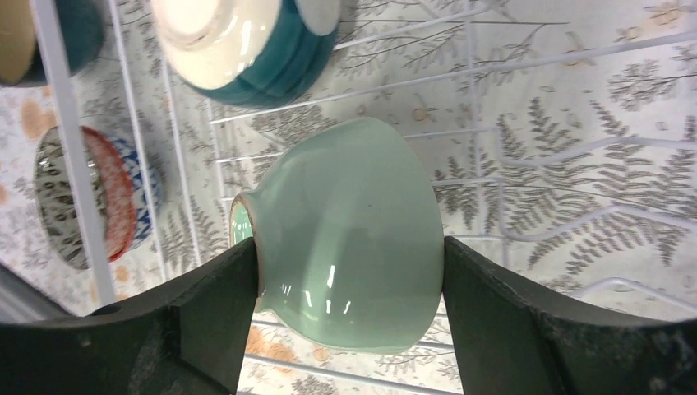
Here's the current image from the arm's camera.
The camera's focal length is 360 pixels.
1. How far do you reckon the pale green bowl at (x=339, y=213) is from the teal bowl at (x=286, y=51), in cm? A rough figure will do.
About 11 cm, straight-line.
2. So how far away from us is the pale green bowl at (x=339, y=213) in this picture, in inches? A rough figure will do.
5 in from the camera.
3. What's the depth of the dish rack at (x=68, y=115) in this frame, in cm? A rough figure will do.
I'd say 20 cm.
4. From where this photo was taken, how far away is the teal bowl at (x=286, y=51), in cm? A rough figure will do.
Looks like 19 cm.
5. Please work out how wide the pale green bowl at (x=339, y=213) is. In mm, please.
Roughly 73 mm.
